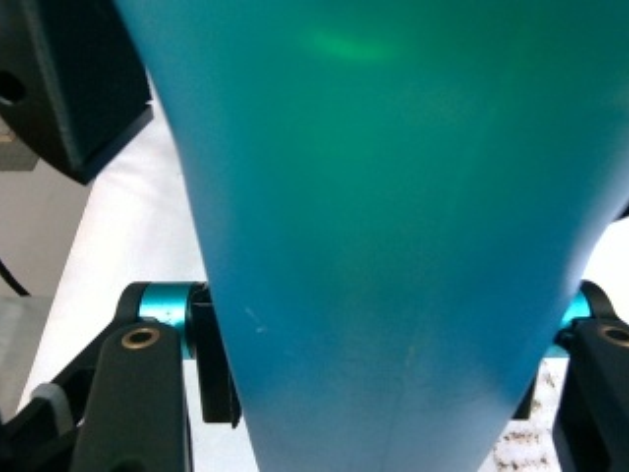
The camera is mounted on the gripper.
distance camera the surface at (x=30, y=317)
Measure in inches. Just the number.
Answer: 14.1
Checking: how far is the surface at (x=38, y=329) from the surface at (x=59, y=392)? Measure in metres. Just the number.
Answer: 0.347
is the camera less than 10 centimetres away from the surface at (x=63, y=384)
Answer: yes
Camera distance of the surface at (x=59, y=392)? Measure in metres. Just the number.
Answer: 0.066
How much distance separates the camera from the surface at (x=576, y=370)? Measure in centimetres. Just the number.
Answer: 7.0
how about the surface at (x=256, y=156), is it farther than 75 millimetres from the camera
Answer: no
